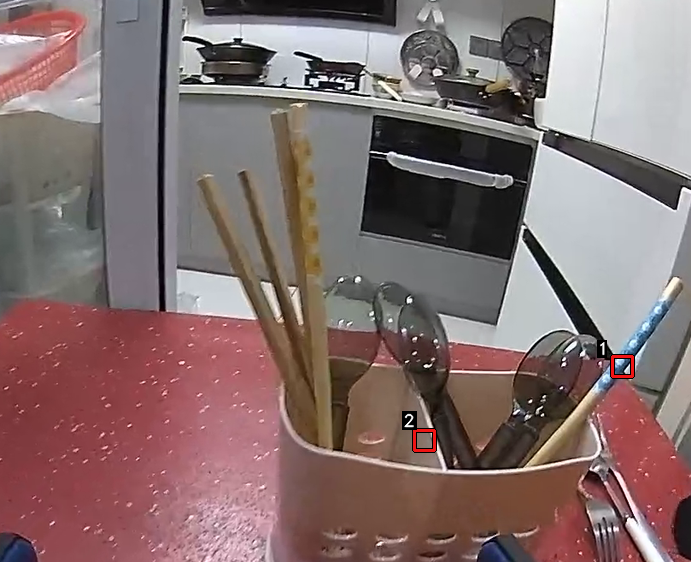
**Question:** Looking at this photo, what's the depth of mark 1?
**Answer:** approximately 24.5 centimetres

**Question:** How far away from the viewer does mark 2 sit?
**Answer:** approximately 23.8 centimetres

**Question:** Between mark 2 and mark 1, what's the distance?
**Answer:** approximately 11.2 centimetres

